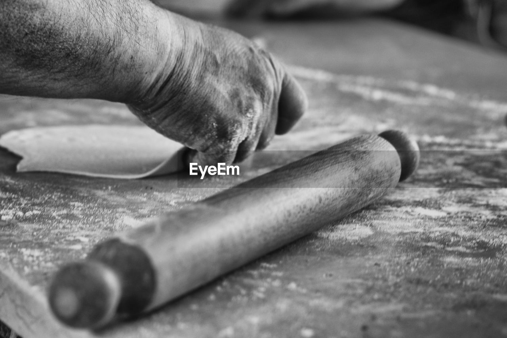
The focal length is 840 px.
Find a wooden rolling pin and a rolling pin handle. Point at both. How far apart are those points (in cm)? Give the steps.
Wooden rolling pin: at (228, 229), depth ≈ 55.9 cm
Rolling pin handle: at (85, 294), depth ≈ 49.9 cm
Offset across the image ≈ 9.0 cm
Depth offset = 55.9 - 49.9 = 6.0 cm
Total distance = √(offset across the image² + depth offset²) = √(9.0² + 6.0²) = 10.8 cm
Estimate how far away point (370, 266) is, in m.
0.60
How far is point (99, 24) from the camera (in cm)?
65.7
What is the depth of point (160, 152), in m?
0.81
